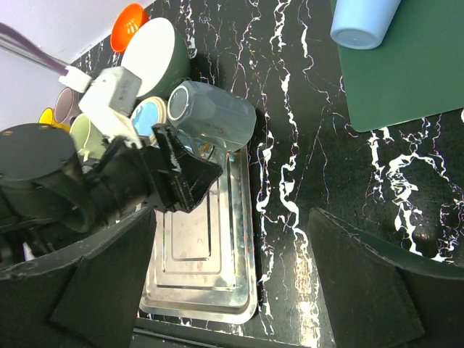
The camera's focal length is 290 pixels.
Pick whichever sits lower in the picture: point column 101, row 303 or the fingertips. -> Point column 101, row 303.
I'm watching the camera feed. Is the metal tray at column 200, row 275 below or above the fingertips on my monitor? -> Below.
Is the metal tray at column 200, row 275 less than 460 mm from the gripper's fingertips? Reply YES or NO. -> YES.
